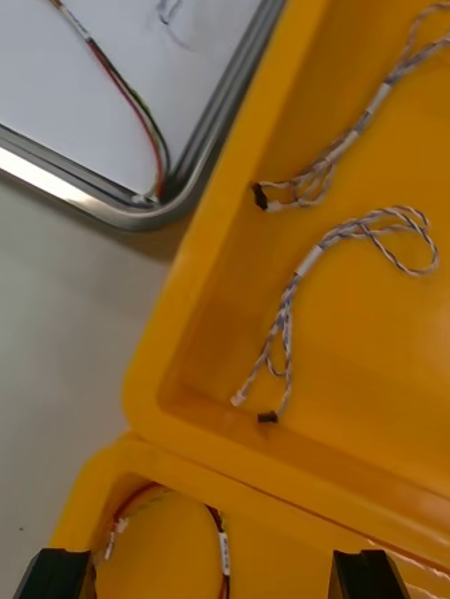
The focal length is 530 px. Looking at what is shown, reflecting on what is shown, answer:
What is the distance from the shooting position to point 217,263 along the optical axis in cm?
24.1

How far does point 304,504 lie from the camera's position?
0.779 ft

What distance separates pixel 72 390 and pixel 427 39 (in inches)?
11.24

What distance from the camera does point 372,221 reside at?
0.990 ft

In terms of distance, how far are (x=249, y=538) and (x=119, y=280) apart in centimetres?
16.5

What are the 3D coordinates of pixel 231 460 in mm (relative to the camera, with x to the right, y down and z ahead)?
(3, 72, 237)

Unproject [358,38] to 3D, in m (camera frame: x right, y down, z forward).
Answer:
(0.076, -0.150, 0.305)

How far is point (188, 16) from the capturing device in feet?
0.995

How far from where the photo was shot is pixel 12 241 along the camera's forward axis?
0.296 m

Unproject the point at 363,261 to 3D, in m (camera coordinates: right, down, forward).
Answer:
(0.079, -0.021, 0.303)

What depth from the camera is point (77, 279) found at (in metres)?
0.297

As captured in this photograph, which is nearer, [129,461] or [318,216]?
[129,461]

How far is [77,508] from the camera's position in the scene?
23.3cm

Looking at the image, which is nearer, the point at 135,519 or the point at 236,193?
the point at 236,193

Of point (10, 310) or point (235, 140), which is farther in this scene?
point (10, 310)

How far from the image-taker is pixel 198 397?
294 mm

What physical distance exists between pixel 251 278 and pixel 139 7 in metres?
0.168

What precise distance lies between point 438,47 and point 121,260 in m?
0.219

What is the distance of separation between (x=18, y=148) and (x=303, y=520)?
9.81 inches

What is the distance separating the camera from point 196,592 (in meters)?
0.298

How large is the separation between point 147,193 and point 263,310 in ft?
0.306
